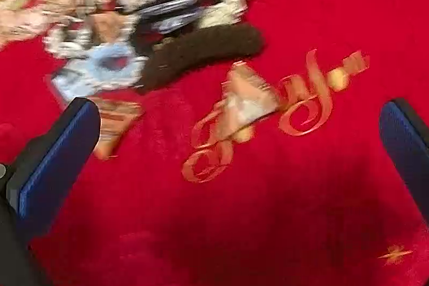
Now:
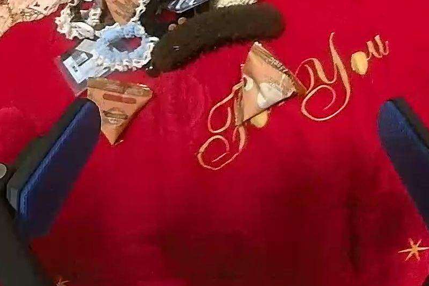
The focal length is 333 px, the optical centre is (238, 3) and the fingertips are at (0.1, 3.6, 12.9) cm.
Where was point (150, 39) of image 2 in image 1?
[137, 58]
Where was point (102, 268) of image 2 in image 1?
[97, 275]
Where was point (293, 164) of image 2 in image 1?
[275, 176]
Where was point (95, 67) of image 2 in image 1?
[84, 86]
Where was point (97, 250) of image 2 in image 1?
[93, 259]
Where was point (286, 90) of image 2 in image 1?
[267, 107]
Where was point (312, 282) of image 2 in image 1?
out of view
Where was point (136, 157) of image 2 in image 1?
[127, 171]
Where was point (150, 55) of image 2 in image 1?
[137, 74]
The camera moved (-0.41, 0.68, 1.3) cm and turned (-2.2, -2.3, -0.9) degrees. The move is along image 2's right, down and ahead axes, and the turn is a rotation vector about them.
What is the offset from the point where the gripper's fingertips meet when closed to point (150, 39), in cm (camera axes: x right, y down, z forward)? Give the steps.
In image 1: (137, 58)
Lens distortion: small
Without the rotation = (137, 58) rotated by (2.2, 2.3, 0.9) degrees = (151, 43)
Parallax in y = 43 − 39 = 4 px, too small to triangulate
Estimated depth ≈ 30.4 cm
Right of the camera ≈ -8.3 cm
Down from the camera ≈ 3.4 cm
From the fingertips = (right, down, depth) − fingertips = (-8.3, 3.4, 30.4) − (0.1, 3.6, 12.9) = (-8.4, -0.2, 17.5) cm
Would the fingertips close on that exact spot? no
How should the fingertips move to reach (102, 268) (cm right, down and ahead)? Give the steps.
In image 1: (97, 275)
Lens distortion: too large to triangulate
Estimated depth ≈ 17.7 cm
Right of the camera ≈ -10.5 cm
Down from the camera ≈ 20.3 cm
From the fingertips = (right, down, depth) − fingertips = (-10.5, 20.3, 17.7) − (0.1, 3.6, 12.9) = (-10.6, 16.7, 4.8) cm
Would the fingertips close on that exact spot? no
